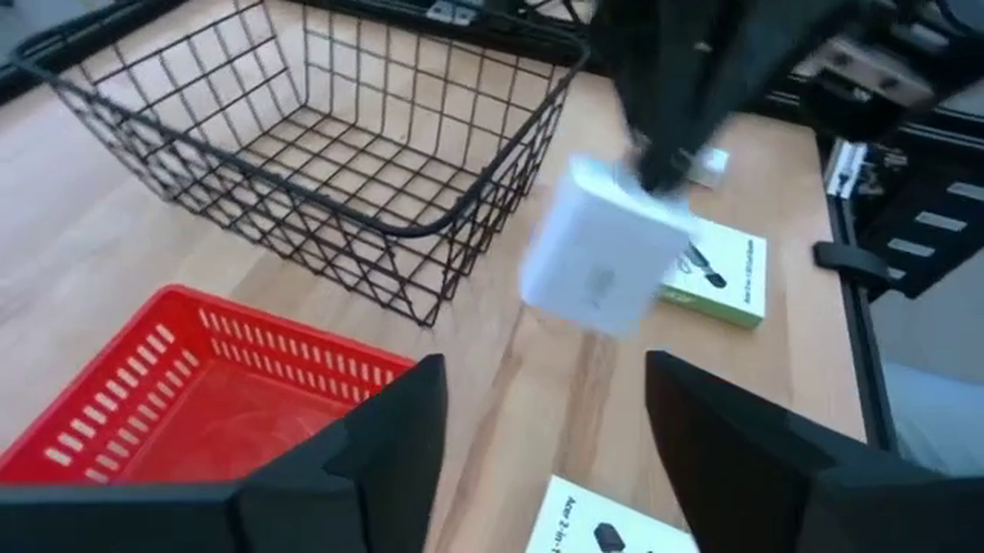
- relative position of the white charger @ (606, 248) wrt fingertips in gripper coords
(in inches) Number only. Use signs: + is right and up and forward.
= [0.9, 0.6, 1.8]
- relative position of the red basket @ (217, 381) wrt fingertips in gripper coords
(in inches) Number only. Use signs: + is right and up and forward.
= [-7.0, -4.0, 6.3]
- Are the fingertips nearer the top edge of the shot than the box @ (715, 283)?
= no
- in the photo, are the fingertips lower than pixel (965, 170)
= yes
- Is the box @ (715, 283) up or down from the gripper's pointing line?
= down
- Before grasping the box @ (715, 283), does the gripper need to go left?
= no
